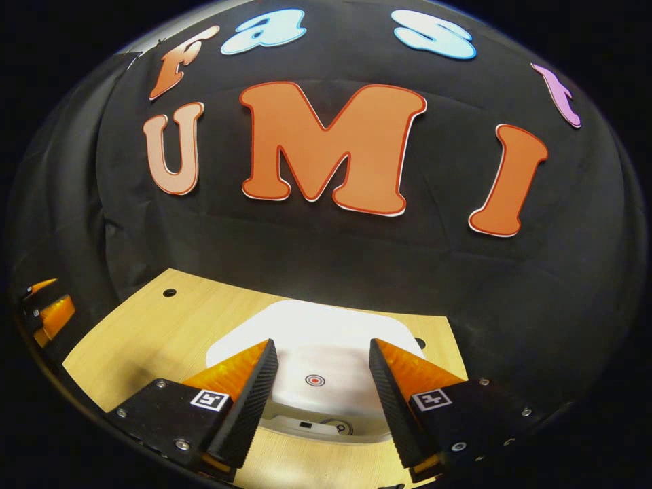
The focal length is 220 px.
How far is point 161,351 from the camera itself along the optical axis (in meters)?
0.406

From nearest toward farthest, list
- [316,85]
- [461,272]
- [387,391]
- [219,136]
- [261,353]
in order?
[387,391]
[261,353]
[316,85]
[219,136]
[461,272]

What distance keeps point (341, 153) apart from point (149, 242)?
0.775 meters

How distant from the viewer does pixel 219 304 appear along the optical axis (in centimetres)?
60.8

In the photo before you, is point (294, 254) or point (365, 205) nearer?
point (365, 205)

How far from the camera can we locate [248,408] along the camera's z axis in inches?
2.67

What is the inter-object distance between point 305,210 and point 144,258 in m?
0.708

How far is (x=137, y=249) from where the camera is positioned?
1.936ft

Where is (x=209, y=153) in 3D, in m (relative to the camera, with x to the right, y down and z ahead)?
(-0.260, -0.236, 0.397)

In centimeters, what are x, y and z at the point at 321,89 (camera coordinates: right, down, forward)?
(-0.6, -30.4, 28.4)

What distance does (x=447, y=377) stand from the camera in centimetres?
7.8

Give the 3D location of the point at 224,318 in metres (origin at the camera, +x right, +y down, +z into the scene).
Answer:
(-0.300, 0.248, 0.556)

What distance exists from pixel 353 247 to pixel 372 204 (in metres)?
0.123

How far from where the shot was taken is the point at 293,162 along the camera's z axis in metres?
0.374

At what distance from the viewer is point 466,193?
34.8 centimetres

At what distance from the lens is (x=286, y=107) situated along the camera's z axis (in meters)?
0.311

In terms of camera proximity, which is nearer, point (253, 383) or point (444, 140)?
point (253, 383)

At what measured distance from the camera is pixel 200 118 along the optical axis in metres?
0.346

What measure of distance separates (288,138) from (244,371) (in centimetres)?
39.1

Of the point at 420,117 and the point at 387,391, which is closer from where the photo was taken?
the point at 387,391

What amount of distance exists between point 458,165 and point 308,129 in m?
0.279

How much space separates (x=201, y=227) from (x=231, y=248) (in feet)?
0.377

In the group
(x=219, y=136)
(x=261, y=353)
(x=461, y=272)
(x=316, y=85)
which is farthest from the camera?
(x=461, y=272)
